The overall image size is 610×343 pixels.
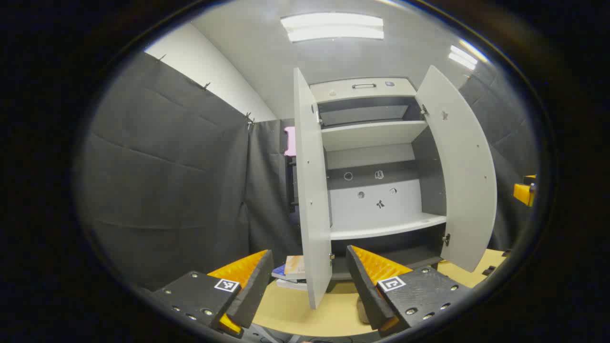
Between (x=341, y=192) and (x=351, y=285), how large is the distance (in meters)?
0.537

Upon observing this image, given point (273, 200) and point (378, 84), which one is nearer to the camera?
point (378, 84)

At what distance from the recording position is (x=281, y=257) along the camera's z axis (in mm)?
1053

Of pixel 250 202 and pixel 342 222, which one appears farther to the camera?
pixel 250 202

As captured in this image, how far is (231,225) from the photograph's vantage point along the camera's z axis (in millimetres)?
968

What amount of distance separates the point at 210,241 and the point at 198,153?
68.7 centimetres

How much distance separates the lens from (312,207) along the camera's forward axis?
345 mm

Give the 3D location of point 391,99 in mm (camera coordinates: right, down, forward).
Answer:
(406, -411, 571)

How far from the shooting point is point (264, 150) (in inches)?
49.71

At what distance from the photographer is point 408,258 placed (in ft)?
1.404

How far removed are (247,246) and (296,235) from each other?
0.416 metres

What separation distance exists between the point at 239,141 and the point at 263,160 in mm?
304

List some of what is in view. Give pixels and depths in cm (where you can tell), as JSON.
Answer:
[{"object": "white shoe cabinet", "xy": [376, 209], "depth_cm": 69.9}, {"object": "shelves", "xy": [386, 226]}]

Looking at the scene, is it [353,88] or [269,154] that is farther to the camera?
[269,154]

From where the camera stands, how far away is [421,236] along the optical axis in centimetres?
56.4

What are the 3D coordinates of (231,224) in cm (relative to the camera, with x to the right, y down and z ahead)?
(-55.8, 42.3, 96.9)

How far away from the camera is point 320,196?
0.435 metres

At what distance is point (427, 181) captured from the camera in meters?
0.576
